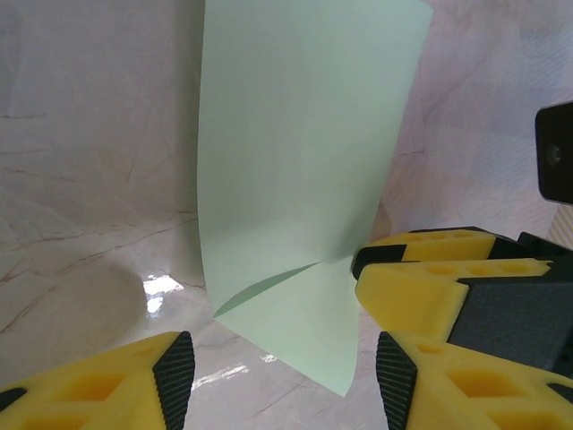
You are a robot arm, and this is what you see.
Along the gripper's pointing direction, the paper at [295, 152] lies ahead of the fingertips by 0.047 m.
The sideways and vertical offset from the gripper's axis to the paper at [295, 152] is 0.004 m to the right and 0.040 m up.
